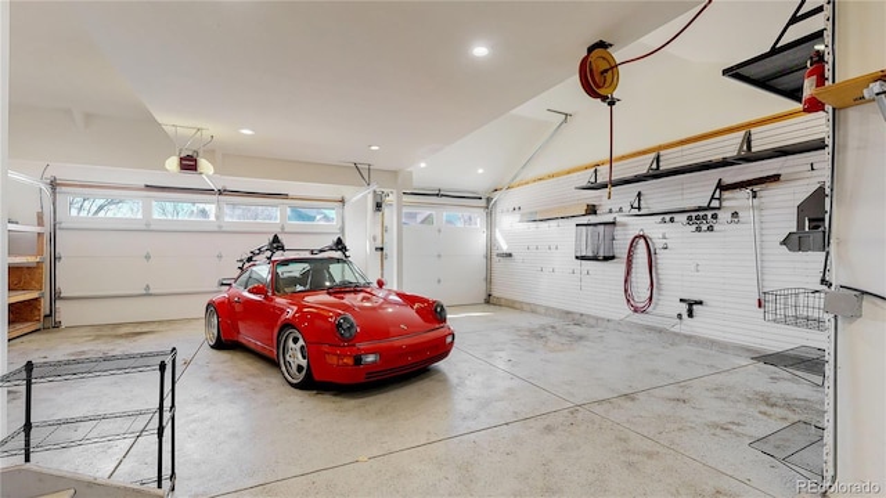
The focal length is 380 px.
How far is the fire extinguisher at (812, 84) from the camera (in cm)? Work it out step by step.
Edge pixels: (816, 48), (812, 113)
True span ≈ 30.8 cm
Apparent span = sqrt((816 - 812)^2 + (113 - 48)^2) = 65 px
Distance = focal length * true span / apparent span = 380 * 30.8 / 65 = 180.1 cm
